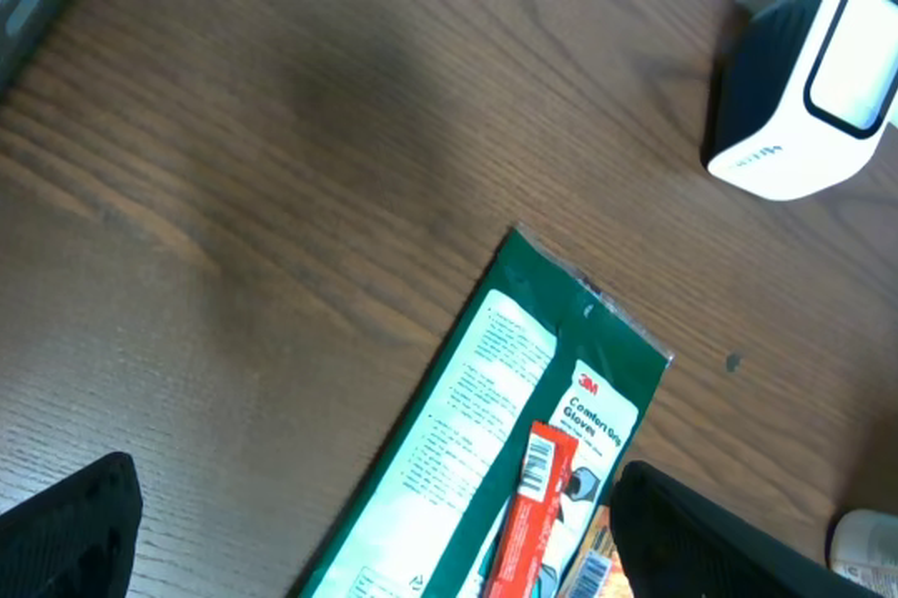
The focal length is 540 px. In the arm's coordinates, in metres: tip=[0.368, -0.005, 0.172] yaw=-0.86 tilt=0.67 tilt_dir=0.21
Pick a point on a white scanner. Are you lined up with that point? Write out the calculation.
White scanner: pixel (814, 73)
Spot straight below the gripper: (243, 410)
Gap right in the picture ≈ 0.327 m
Gap up in the picture ≈ 0.205 m
Picture right, in the arm's axes = (cos(yaw), sin(yaw)) = (cos(-0.86), sin(-0.86)) = (0.652, -0.758)
Picture up, in the arm's axes = (-sin(yaw), cos(yaw)) = (0.758, 0.652)
Move = gap right · picture right + gap up · picture up = 0.327 · (0.652, -0.758) + 0.205 · (0.758, 0.652) = (0.369, -0.114) m
Goal = tip + move = (0.368, -0.005) + (0.369, -0.114) = (0.737, -0.119) m
Distance to move = √(0.369² + (-0.114)²) = 0.386 m
Lined up (within 0.02 m)? 0.386 ≥ 0.02, so no
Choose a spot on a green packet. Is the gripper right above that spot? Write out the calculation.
Green packet: pixel (547, 357)
Spot straight below the gripper: (243, 410)
Gap right in the picture ≈ 0.168 m
Gap up in the picture ≈ 0.028 m
Picture right, in the arm's axes = (cos(yaw), sin(yaw)) = (cos(-0.86), sin(-0.86)) = (0.652, -0.758)
Picture up, in the arm's axes = (-sin(yaw), cos(yaw)) = (0.758, 0.652)
Move = gap right · picture right + gap up · picture up = 0.168 · (0.652, -0.758) + 0.028 · (0.758, 0.652) = (0.131, -0.109) m
Goal = tip + move = (0.368, -0.005) + (0.131, -0.109) = (0.499, -0.114) m
Distance to move = √(0.131² + (-0.109)²) = 0.170 m
Lined up (within 0.02 m)? 0.170 ≥ 0.02, so no
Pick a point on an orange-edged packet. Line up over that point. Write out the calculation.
Orange-edged packet: pixel (551, 446)
Spot straight below the gripper: (243, 410)
Gap right in the picture ≈ 0.167 m
Gap up in the picture ≈ -0.021 m
Picture right, in the arm's axes = (cos(yaw), sin(yaw)) = (cos(-0.86), sin(-0.86)) = (0.652, -0.758)
Picture up, in the arm's axes = (-sin(yaw), cos(yaw)) = (0.758, 0.652)
Move = gap right · picture right + gap up · picture up = 0.167 · (0.652, -0.758) + (-0.021) · (0.758, 0.652) = (0.093, -0.140) m
Goal = tip + move = (0.368, -0.005) + (0.093, -0.140) = (0.461, -0.145) m
Distance to move = √(0.093² + (-0.140)²) = 0.168 m
Lined up already (within 0.02 m)? 0.168 ≥ 0.02, so no
